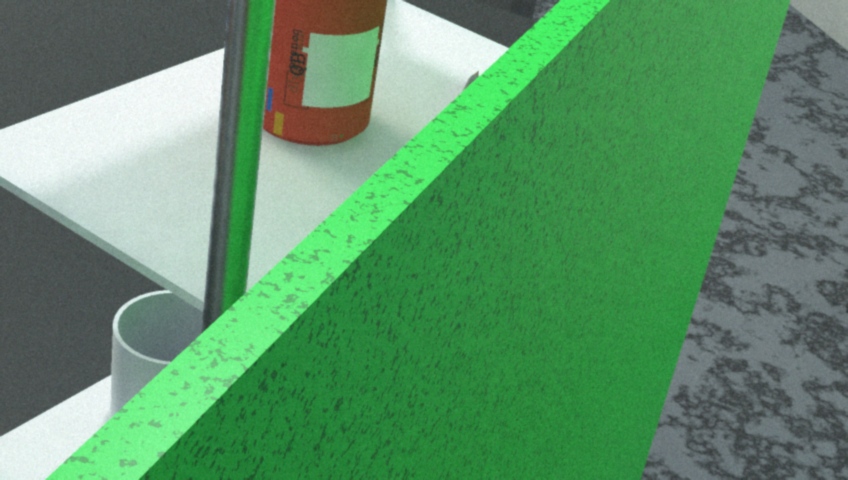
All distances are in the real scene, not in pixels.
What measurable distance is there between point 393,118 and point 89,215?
0.763 feet

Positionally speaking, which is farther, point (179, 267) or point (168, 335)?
point (168, 335)

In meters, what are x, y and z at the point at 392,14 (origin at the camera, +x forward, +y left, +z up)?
(1.064, 0.024, 0.172)

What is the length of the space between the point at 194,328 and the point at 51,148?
22.8cm

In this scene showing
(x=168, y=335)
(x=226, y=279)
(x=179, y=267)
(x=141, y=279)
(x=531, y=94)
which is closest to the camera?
(x=531, y=94)

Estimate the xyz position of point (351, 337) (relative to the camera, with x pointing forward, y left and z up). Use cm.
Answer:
(50.0, 2.6, -3.5)

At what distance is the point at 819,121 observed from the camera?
12.057 feet

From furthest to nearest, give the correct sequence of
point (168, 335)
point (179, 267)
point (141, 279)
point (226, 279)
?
point (141, 279) → point (168, 335) → point (179, 267) → point (226, 279)

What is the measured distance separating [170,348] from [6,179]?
0.866ft

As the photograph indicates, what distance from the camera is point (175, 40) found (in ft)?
5.017

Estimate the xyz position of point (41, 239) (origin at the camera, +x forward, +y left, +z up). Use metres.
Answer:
(1.175, 0.322, 0.000)

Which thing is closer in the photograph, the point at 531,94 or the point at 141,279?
the point at 531,94

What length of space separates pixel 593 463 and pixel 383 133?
1.886 ft

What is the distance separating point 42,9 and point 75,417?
0.697 m

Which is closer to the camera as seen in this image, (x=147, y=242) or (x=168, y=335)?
(x=147, y=242)

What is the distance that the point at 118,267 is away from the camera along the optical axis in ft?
3.799

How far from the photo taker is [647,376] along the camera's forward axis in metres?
1.564

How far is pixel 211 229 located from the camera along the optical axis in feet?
2.233

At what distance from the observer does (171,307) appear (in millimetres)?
1002

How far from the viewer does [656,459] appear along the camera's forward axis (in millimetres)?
2416

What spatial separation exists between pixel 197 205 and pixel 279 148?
88 millimetres

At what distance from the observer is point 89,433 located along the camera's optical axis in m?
0.976

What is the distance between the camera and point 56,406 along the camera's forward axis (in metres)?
0.994
